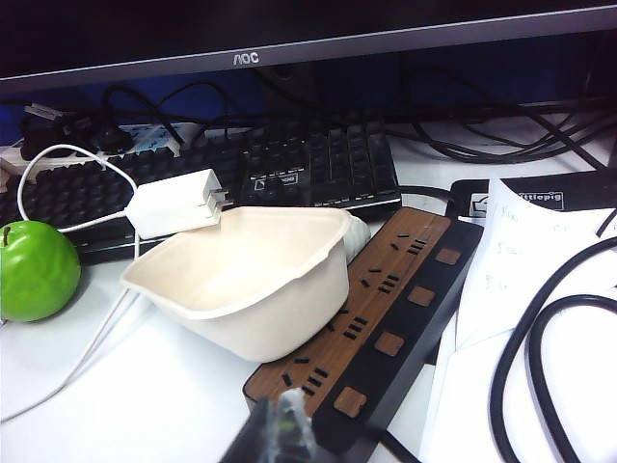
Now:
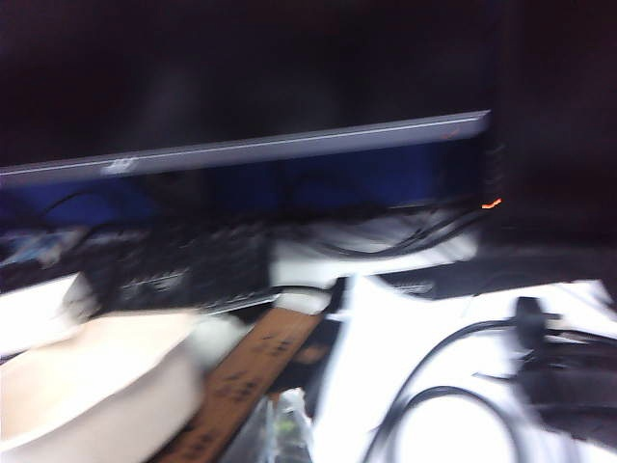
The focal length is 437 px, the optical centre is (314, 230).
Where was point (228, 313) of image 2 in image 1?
[353, 211]
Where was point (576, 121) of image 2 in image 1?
out of view
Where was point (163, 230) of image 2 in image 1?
[280, 124]
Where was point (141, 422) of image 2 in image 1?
[312, 303]
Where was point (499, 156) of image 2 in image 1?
out of view
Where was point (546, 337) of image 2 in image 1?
out of view
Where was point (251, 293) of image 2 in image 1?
[378, 192]
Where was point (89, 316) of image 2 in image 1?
[224, 206]
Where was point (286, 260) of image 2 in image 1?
[401, 161]
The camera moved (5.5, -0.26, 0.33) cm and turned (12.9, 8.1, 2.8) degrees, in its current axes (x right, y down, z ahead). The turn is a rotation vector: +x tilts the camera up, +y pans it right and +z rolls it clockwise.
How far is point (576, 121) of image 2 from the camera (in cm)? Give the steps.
Match in image 1: out of view, so can't triangulate
Depth ~ 35.1 cm
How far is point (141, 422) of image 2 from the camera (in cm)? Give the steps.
Match in image 1: (312, 303)
Lens distortion: small
With the camera's turn undone = (312, 303) rotated by (-12.9, -8.1, -2.8) degrees = (254, 413)
Parallax in x = 254 - 141 = 113 px
Pixels from centre = 254 - 314 = -60 px
Depth = (focal length * move right - pixels from centre * move ahead) / parallax = (437 * 5.5 - (-60) * 0.33) / 113 = (2403.5 - (-19.8)) / 113 = 2423.3 / 113 = 21.4 cm
